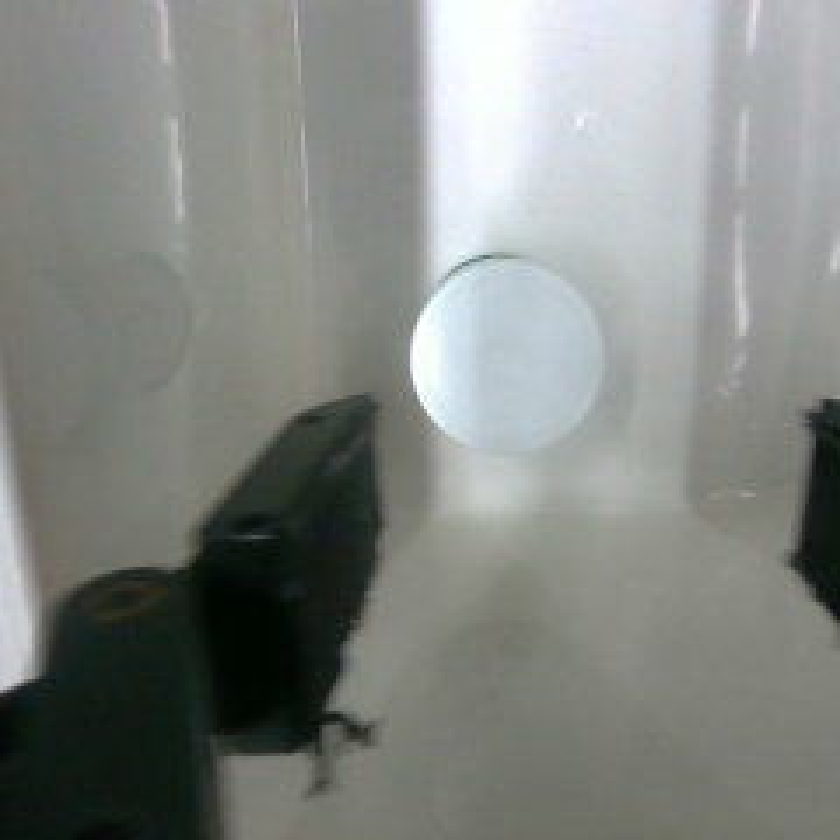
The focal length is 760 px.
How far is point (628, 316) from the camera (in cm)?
21.7
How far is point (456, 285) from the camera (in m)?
0.165
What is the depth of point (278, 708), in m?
0.078
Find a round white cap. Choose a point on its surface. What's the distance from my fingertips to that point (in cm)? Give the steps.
Where the fingertips would meet: at (577, 463), depth: about 11.2 cm
Round white cap: at (505, 355), depth: about 16.9 cm
Ahead = object depth - fingertip depth = 16.9 - 11.2 = 5.7 cm
Right of the fingertips: about -1.1 cm
Down from the fingertips: about -2.1 cm
Distance = sqrt(ahead^2 + right^2 + down^2) = sqrt(5.7^2 + (-1.1)^2 + (-2.1)^2) = 6.2 cm
